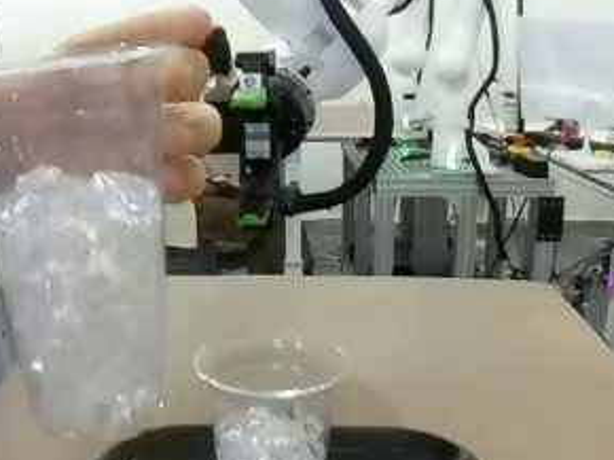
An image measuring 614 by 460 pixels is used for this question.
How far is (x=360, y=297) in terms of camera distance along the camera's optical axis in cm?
86.5

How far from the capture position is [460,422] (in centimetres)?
59.5

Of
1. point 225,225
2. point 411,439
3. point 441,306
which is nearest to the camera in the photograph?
point 411,439

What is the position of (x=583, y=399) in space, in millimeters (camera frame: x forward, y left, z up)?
(640, -248, -141)

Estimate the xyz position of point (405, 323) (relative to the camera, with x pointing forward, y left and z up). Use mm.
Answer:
(801, -105, -96)

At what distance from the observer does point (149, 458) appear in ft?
1.736

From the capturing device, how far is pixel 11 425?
57.3 centimetres

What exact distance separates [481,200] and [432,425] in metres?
1.917

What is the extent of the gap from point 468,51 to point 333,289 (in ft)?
5.469

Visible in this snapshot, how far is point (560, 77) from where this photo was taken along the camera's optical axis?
2539 mm

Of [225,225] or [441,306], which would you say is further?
[225,225]

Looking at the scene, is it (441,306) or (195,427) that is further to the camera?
(441,306)

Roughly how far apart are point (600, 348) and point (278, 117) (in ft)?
1.325

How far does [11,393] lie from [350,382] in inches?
11.80

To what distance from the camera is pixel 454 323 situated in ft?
2.639

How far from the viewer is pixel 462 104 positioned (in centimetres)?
240.3

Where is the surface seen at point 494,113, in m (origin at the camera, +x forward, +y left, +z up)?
(3.044, -0.761, 0.481)

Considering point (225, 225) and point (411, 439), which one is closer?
point (411, 439)

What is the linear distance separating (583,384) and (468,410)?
0.435ft

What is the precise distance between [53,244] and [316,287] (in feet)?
2.084

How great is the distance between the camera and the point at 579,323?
81.6 cm

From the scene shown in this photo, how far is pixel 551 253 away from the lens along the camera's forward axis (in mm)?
2493

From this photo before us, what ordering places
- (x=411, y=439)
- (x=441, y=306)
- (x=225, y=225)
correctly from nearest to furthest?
(x=411, y=439)
(x=441, y=306)
(x=225, y=225)
